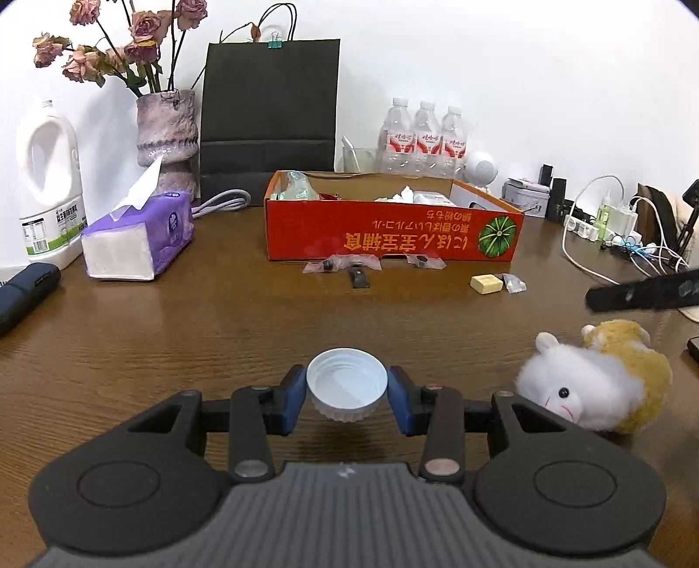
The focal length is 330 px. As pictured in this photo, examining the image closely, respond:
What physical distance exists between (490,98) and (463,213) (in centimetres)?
48.9

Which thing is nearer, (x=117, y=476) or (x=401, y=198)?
(x=117, y=476)

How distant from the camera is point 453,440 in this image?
68 mm

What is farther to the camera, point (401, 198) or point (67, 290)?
point (401, 198)

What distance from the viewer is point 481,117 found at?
2.097 feet

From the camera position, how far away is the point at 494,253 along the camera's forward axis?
389 mm

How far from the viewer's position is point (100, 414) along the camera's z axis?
153mm

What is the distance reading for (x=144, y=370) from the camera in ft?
0.637

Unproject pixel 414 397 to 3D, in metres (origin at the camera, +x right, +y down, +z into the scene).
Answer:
(0.022, 0.035, 0.103)

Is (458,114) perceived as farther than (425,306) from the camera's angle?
Yes

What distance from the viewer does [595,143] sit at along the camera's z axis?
67.8 centimetres

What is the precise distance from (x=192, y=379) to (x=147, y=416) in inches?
5.13

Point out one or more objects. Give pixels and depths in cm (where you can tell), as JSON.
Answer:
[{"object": "pale yellow block", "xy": [485, 284], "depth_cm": 31.5}, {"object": "plush toy", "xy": [599, 379], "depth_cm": 13.9}, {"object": "wooden table", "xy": [175, 332], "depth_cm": 23.4}, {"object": "small clear sachet", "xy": [514, 282]}, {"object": "white bottle cap", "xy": [346, 383], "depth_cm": 13.9}]

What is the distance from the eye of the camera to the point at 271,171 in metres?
0.548

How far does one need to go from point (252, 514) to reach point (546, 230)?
2.355 feet

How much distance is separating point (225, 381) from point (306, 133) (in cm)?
47.3

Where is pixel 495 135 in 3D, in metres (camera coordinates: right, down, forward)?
(0.352, -0.376, 0.662)

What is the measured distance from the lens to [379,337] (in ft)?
0.817
